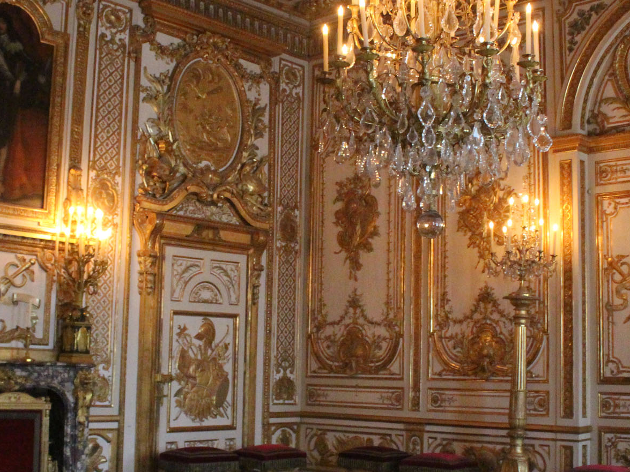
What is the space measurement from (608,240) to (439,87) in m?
3.80

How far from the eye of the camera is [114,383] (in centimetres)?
868

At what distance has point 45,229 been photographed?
831 cm

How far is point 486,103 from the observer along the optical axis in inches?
216

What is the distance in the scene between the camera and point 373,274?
1005 centimetres

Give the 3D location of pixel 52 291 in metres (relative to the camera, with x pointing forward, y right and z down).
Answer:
(8.28, -2.28, 0.48)

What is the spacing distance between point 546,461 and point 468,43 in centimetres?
422

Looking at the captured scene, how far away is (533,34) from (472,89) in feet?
2.12

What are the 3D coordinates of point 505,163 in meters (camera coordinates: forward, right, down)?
(5.98, 1.18, -0.45)

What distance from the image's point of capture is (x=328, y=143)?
6.13m

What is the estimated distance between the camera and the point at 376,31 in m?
5.66

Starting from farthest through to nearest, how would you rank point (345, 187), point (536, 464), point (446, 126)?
1. point (345, 187)
2. point (536, 464)
3. point (446, 126)

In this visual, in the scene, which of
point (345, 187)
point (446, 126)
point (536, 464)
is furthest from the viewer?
point (345, 187)

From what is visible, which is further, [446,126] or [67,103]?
[67,103]

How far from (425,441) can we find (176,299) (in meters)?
2.79

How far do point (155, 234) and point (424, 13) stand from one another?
436 cm

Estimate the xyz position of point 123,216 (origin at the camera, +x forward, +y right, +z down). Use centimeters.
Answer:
(892, -179, -18)

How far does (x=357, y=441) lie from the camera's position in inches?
389

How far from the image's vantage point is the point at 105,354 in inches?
340

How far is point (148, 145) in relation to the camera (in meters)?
9.16

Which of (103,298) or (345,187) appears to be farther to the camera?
(345,187)

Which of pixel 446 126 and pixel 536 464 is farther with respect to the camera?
pixel 536 464

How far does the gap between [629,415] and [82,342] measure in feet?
15.5
